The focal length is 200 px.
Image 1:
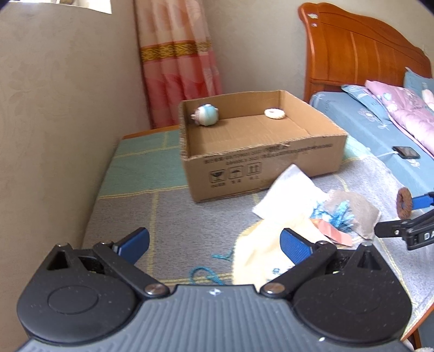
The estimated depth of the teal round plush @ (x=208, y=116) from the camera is 41.1 cm.
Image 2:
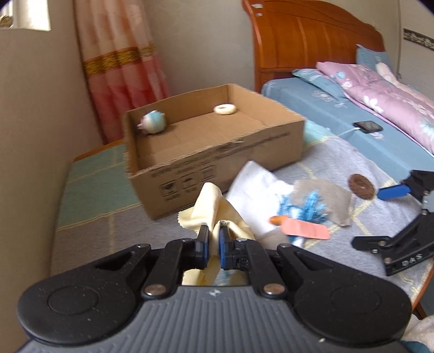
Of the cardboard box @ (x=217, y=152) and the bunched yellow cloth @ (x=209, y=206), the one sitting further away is the cardboard box.
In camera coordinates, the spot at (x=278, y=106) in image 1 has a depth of 46.2 cm.
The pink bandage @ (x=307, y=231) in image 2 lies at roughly 20.6 cm from the camera.
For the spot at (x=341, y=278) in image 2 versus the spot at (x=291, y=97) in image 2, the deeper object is the spot at (x=291, y=97) in image 2.
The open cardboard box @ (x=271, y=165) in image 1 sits 26.4 cm from the camera.
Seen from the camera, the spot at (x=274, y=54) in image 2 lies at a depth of 100.8 cm.
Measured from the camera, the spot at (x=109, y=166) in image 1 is 38.1 cm away.
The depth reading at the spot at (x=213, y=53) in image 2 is 106.9 cm.
